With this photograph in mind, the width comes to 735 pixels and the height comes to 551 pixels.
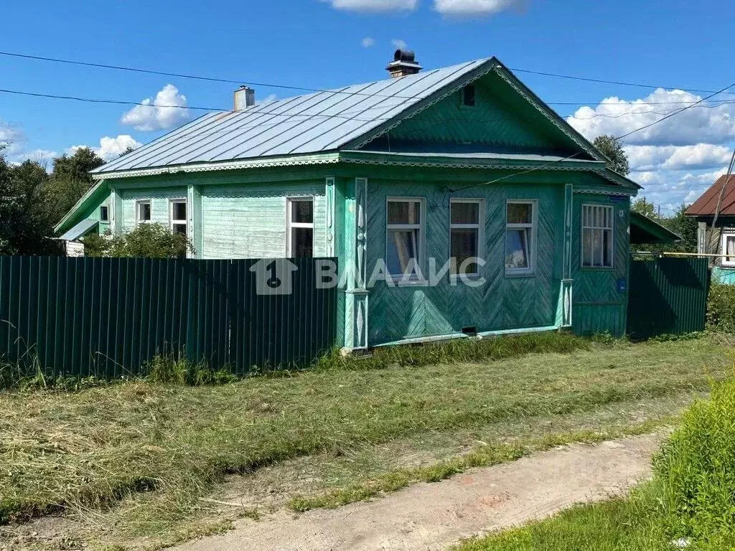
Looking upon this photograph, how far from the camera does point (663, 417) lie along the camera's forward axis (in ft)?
31.6

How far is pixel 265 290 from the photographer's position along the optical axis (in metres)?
11.2

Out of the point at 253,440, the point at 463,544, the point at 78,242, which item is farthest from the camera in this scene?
the point at 78,242

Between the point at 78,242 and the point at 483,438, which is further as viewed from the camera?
the point at 78,242

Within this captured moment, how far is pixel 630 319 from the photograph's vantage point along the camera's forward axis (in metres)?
16.2

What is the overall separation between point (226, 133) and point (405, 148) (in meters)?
5.61

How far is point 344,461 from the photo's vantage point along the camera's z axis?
7449mm

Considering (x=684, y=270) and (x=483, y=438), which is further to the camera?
(x=684, y=270)

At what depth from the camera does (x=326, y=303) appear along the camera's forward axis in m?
11.9

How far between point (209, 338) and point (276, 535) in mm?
5283

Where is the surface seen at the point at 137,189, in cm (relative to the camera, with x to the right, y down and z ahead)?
(-507, -190, 1744)

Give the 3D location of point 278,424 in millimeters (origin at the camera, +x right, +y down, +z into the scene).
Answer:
(-935, 1558, 8281)

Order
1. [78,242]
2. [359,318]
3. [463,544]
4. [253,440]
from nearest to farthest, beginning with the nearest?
[463,544], [253,440], [359,318], [78,242]

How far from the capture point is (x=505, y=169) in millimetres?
13547

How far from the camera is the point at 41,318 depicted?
9.37 meters

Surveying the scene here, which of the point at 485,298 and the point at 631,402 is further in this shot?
the point at 485,298

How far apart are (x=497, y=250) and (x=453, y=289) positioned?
1.23 meters

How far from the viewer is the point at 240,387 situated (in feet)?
33.8

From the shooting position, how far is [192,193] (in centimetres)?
1505

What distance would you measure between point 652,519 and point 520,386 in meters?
5.13

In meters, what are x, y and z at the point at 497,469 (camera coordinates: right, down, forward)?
(1.21, 1.81, 7.40)

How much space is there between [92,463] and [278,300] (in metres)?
5.04

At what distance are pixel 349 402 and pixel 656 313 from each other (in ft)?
31.3
